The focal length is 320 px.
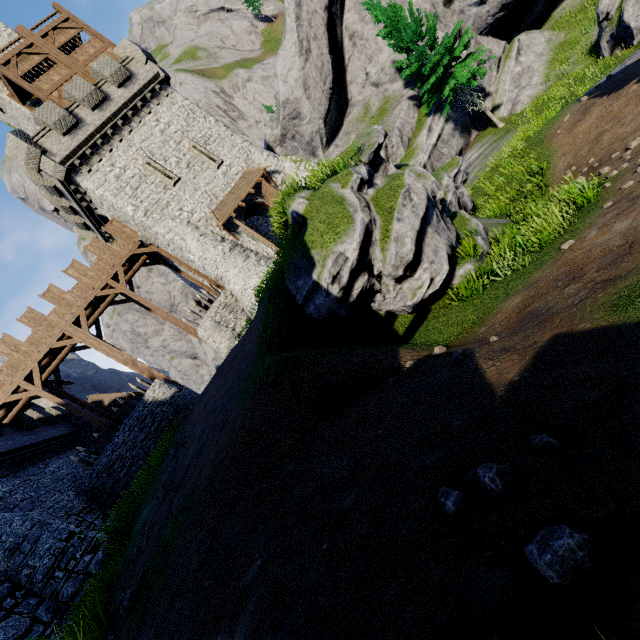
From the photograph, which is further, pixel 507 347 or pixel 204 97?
pixel 204 97

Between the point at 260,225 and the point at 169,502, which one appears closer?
the point at 169,502

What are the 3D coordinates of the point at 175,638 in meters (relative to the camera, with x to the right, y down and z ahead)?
(-1.83, 4.03, 4.05)

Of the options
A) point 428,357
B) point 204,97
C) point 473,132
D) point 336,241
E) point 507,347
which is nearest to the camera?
point 507,347

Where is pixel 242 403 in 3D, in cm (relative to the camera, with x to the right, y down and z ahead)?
(-203, 219, 838)

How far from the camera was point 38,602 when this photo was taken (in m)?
10.9

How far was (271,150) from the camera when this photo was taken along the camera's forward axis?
109 feet

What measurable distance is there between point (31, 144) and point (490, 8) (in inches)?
1362

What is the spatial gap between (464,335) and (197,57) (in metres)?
66.2

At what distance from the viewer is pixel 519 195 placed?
50.1ft

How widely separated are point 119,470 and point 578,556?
23828mm

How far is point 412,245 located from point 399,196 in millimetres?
1586

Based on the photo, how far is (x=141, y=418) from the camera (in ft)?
67.4

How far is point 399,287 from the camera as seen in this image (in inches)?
376

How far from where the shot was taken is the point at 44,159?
63.4ft

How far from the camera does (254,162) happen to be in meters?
24.0

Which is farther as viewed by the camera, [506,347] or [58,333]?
[58,333]

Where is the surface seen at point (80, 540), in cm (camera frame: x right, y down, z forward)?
(-937, 863, 1252)

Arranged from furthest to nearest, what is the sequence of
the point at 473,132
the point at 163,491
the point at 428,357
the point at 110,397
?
the point at 110,397, the point at 473,132, the point at 163,491, the point at 428,357

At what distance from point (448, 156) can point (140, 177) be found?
23473mm

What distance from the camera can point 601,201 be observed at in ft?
27.2

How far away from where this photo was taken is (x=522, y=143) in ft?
56.6

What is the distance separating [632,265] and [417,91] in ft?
98.1
